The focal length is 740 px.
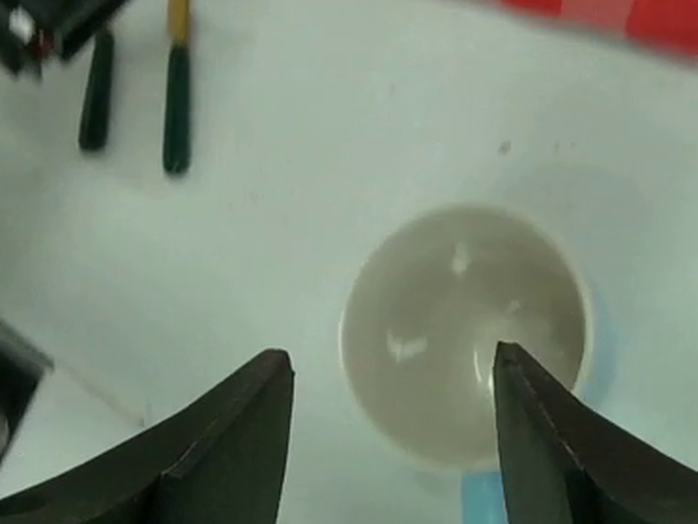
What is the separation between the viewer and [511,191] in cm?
33.0

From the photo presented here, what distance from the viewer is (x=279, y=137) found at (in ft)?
1.311

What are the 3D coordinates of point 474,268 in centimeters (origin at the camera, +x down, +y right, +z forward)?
(0.2, 4.6, 26.8)

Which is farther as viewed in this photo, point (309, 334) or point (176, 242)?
point (176, 242)

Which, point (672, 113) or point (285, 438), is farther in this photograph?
point (672, 113)

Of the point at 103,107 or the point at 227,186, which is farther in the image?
the point at 103,107

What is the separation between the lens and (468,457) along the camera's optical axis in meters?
0.218

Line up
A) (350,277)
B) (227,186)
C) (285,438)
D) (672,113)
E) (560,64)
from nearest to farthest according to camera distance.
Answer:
1. (285,438)
2. (672,113)
3. (560,64)
4. (350,277)
5. (227,186)

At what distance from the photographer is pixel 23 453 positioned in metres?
0.433

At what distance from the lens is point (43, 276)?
0.462 metres

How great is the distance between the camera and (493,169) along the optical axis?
33.7cm

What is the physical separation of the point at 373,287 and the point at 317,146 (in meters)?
0.160

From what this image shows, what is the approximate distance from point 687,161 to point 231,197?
232mm

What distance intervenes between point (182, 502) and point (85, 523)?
0.017 metres

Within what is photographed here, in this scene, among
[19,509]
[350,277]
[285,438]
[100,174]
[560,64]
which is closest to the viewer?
[19,509]

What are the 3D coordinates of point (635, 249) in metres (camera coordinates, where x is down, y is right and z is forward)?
(-0.005, 0.119, 0.298)

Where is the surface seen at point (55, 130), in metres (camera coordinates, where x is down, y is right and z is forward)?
(-0.084, -0.185, 0.486)

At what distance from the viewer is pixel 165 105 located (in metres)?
0.445

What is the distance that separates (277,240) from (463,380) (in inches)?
5.18

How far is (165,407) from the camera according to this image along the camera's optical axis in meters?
0.397

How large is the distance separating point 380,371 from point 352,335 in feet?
0.056

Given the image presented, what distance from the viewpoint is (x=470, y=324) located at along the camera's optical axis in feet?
0.997

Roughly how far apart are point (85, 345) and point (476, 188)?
24.3 cm
